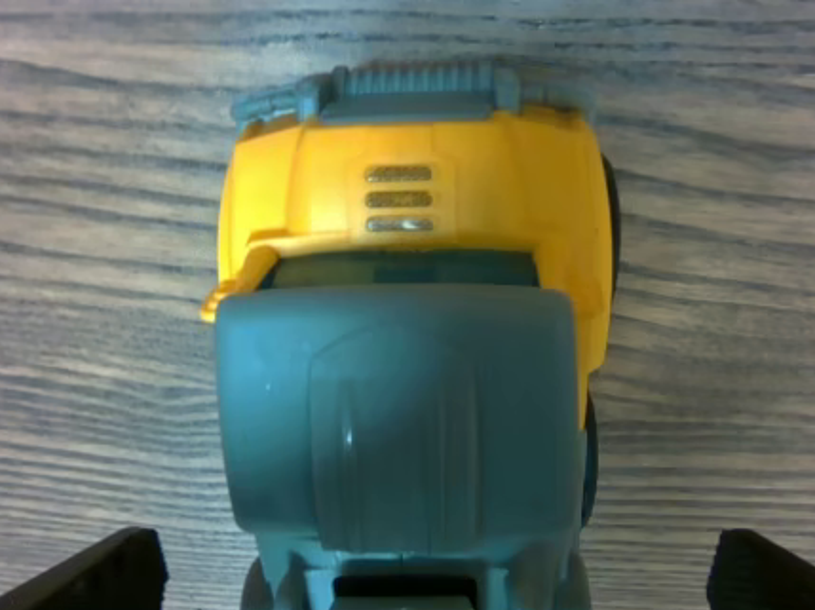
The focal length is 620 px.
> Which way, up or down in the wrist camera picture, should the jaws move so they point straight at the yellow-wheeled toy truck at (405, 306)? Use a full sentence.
To face the yellow-wheeled toy truck at (405, 306) head-on, the arm should shift in its camera frame up.
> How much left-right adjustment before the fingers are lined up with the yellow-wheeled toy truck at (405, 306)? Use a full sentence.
The left-right offset of the yellow-wheeled toy truck at (405, 306) with respect to the end effector is 0.2 centimetres to the left.
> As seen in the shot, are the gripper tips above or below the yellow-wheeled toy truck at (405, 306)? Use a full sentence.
The gripper tips appear below the yellow-wheeled toy truck at (405, 306) in the shot.
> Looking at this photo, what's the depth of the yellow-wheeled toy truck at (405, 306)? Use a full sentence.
The yellow-wheeled toy truck at (405, 306) sits 6.2 centimetres from the camera.
